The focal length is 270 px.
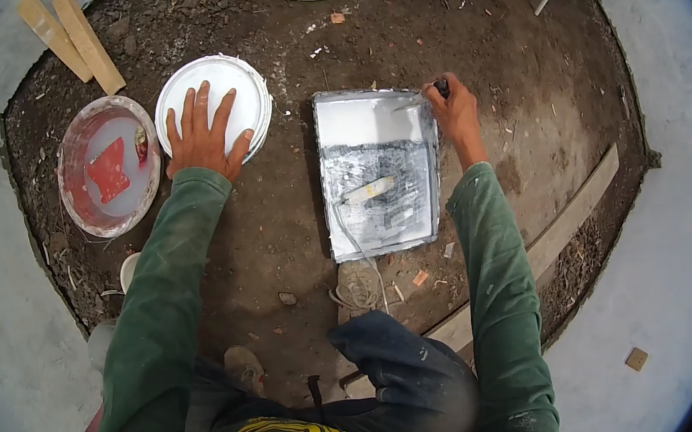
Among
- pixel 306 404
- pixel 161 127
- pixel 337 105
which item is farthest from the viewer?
pixel 306 404

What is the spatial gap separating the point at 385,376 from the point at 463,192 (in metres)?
0.290

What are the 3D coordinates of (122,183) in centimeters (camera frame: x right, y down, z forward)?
(-43.5, -5.7, 38.9)

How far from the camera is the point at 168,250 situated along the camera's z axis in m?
0.261

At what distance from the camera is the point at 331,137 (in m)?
0.568

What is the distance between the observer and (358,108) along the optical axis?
56.3 centimetres

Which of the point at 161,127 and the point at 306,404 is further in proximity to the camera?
the point at 306,404

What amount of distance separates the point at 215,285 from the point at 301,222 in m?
0.258

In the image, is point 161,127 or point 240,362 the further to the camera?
point 240,362

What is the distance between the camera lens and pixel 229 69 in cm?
33.5

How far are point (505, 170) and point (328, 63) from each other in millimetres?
598

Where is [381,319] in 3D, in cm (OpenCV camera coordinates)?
(6.6, 19.1, 47.0)

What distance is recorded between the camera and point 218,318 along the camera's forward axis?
58.1 centimetres

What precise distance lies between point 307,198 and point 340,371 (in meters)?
0.513

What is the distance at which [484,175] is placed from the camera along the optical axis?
1.115ft

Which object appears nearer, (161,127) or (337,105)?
(161,127)

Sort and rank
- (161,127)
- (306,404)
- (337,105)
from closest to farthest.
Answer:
1. (161,127)
2. (337,105)
3. (306,404)

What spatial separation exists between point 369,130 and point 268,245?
0.340m

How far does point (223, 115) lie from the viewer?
32.5cm

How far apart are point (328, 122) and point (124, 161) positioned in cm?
44.7

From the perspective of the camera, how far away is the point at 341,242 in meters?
0.591

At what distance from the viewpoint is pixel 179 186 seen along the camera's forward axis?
0.304m

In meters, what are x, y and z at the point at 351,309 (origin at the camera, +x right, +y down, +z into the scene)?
(0.014, 0.207, 0.571)
